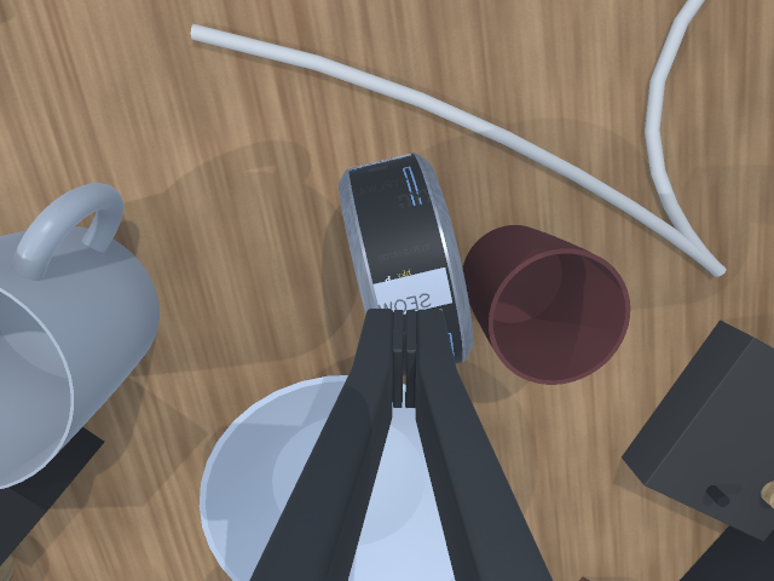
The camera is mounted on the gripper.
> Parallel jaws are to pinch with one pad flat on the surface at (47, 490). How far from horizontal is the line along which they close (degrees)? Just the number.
0
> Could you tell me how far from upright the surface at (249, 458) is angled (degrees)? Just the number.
52
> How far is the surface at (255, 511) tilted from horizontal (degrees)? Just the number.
32
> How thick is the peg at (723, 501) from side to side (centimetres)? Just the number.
0.6
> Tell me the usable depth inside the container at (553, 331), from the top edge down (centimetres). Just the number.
6.1
